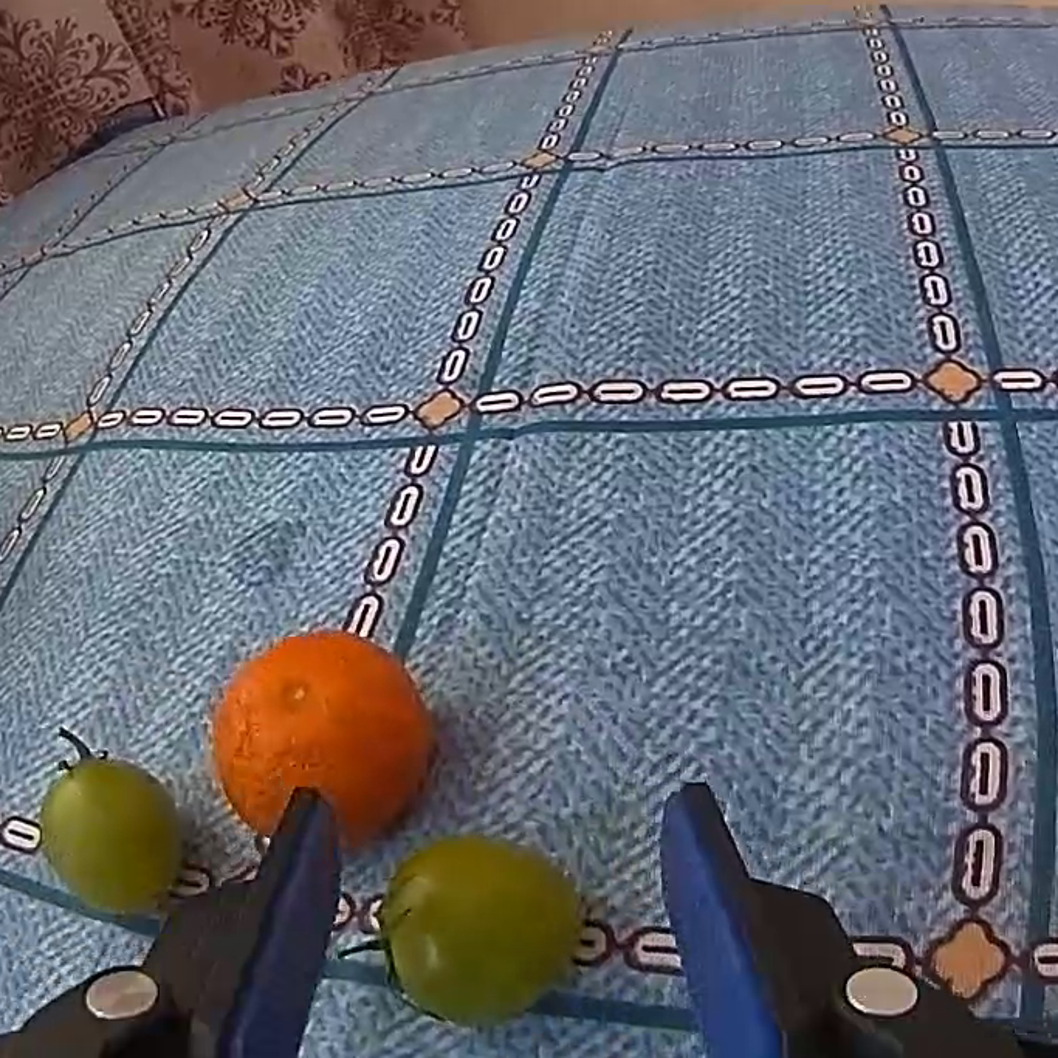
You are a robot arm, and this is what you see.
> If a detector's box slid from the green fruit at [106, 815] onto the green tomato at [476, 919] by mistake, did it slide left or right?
right
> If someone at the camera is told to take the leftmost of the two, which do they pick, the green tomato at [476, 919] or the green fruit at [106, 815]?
the green fruit
